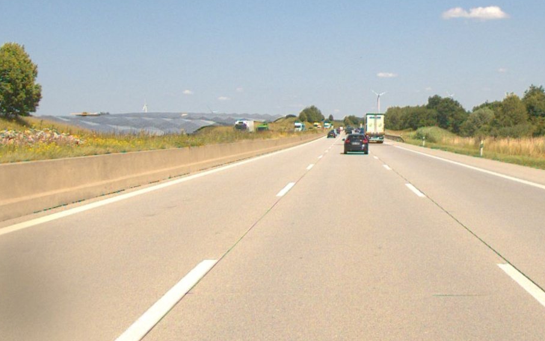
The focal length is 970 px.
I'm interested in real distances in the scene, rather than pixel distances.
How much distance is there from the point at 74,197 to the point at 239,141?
36447 millimetres

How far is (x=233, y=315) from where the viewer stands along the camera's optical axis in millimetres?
8374

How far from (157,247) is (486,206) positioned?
29.7 feet

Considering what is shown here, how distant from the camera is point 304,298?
915 centimetres

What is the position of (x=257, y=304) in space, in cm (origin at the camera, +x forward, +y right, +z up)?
(882, -13, -114)

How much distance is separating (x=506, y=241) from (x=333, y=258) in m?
3.13

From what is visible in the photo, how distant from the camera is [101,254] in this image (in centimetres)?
1246

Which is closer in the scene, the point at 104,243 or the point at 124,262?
the point at 124,262

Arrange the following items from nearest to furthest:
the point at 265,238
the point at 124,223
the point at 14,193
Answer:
the point at 265,238
the point at 124,223
the point at 14,193

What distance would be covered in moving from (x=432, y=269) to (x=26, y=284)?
14.3 feet

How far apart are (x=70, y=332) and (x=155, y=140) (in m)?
27.9

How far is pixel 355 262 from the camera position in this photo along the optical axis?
453 inches

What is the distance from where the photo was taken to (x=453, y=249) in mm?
12932

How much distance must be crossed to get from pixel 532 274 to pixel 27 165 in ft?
36.1

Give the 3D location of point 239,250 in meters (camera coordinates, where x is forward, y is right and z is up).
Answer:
(12.83, -0.42, -0.99)

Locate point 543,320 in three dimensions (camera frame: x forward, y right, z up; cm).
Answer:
(807, 228, -121)

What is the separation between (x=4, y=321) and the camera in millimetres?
8226

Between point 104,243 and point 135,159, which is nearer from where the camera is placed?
point 104,243

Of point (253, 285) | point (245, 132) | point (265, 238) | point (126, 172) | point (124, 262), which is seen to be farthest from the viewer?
point (245, 132)

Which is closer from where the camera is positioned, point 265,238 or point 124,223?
point 265,238

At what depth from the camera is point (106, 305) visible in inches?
349

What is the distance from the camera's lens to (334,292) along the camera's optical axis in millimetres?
9448

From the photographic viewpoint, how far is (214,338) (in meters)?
7.51
